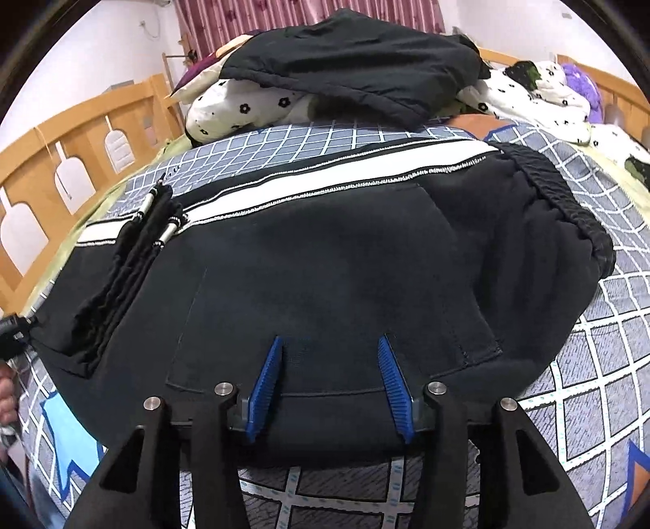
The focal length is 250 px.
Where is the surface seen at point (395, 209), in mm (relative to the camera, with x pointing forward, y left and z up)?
(158, -43, 45)

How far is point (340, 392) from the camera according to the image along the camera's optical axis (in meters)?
0.105

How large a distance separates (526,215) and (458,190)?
0.051 meters

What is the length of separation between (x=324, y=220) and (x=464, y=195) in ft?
0.322

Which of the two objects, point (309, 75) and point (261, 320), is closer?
point (261, 320)

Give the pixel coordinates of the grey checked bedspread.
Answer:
[609,366]

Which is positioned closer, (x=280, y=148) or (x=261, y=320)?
(x=261, y=320)

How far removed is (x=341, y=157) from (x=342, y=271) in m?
0.124

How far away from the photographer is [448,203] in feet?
0.494

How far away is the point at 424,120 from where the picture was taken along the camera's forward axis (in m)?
0.340

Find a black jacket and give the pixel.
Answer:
(358,61)

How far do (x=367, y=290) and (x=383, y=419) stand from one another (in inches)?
2.83

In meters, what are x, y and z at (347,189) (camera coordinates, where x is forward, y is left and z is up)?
(0.181, -0.013, 0.066)

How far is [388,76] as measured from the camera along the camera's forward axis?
318mm

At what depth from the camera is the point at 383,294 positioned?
0.448 ft

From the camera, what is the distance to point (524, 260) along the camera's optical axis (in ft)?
0.380

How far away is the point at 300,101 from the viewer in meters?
0.461

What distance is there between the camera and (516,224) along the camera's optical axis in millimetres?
124

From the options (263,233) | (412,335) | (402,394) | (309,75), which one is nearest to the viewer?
(402,394)
